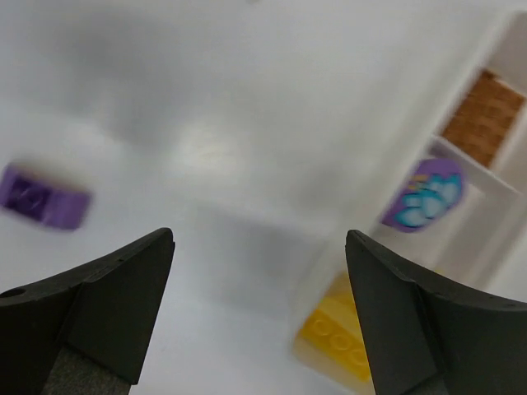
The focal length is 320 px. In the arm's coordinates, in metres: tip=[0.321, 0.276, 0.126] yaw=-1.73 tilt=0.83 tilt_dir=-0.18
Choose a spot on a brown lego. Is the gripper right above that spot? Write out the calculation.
Brown lego: pixel (484, 118)
Going straight down, the gripper lands at: (261, 213)
Gap right in the image ≈ 0.173 m
Gap up in the image ≈ 0.075 m
Image right, in the arm's axes = (cos(yaw), sin(yaw)) = (cos(-1.73), sin(-1.73)) = (-0.159, -0.987)
Image up, in the arm's axes = (-sin(yaw), cos(yaw)) = (0.987, -0.159)
Move = gap right * image right + gap up * image up = 0.173 * (-0.159, -0.987) + 0.075 * (0.987, -0.159) = (0.047, -0.183) m
Target = tip + move = (0.321, 0.276) + (0.047, -0.183) = (0.368, 0.093) m
Length of the move = sqrt(0.047^2 + (-0.183)^2) = 0.189 m
Lined up (within 0.02 m)? 0.189 >= 0.02, so no
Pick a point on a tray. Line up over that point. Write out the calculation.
Tray: pixel (473, 167)
Going straight down, the gripper lands at: (261, 213)
Gap right in the image ≈ 0.157 m
Gap up in the image ≈ 0.036 m
Image right, in the arm's axes = (cos(yaw), sin(yaw)) = (cos(-1.73), sin(-1.73)) = (-0.159, -0.987)
Image up, in the arm's axes = (-sin(yaw), cos(yaw)) = (0.987, -0.159)
Move = gap right * image right + gap up * image up = 0.157 * (-0.159, -0.987) + 0.036 * (0.987, -0.159) = (0.011, -0.161) m
Target = tip + move = (0.321, 0.276) + (0.011, -0.161) = (0.332, 0.115) m
Length of the move = sqrt(0.011^2 + (-0.161)^2) = 0.161 m
Lined up before moving (within 0.02 m)? 0.161 >= 0.02, so no
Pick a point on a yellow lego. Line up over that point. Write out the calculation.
Yellow lego: pixel (342, 333)
Going straight down, the gripper lands at: (261, 213)
Gap right in the image ≈ 0.056 m
Gap up in the image ≈ -0.079 m
Image right, in the arm's axes = (cos(yaw), sin(yaw)) = (cos(-1.73), sin(-1.73)) = (-0.159, -0.987)
Image up, in the arm's axes = (-sin(yaw), cos(yaw)) = (0.987, -0.159)
Move = gap right * image right + gap up * image up = 0.056 * (-0.159, -0.987) + (-0.079) * (0.987, -0.159) = (-0.087, -0.043) m
Target = tip + move = (0.321, 0.276) + (-0.087, -0.043) = (0.234, 0.233) m
Length of the move = sqrt((-0.087)^2 + (-0.043)^2) = 0.097 m
Lined up before moving (within 0.02 m)? 0.097 >= 0.02, so no
